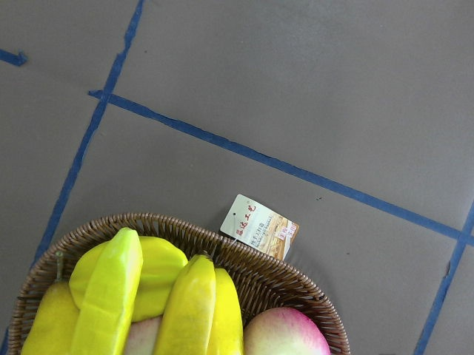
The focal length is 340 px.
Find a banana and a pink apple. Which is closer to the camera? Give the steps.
Banana: pixel (187, 323), depth ≈ 25.6 cm
Pink apple: pixel (280, 330), depth ≈ 28.6 cm
Depths: 25.6 < 28.6
Closer to the camera: banana
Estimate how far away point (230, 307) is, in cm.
28.5
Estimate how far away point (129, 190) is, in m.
0.351
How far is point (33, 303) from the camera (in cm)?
31.1
